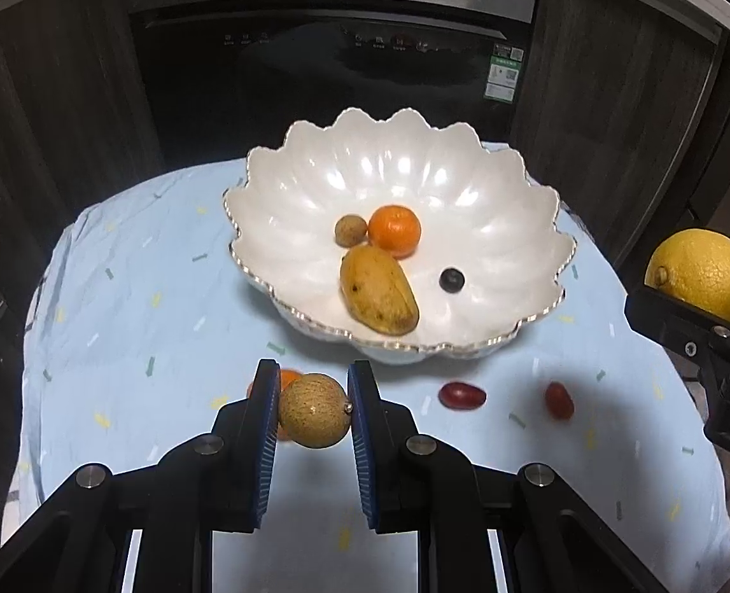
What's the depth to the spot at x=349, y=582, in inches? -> approximately 7.5 in
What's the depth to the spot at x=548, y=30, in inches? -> approximately 15.1 in
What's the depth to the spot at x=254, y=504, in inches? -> approximately 2.5 in
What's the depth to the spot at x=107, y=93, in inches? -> approximately 18.5 in
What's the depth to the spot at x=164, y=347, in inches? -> approximately 10.7 in
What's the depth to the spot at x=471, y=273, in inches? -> approximately 13.2 in
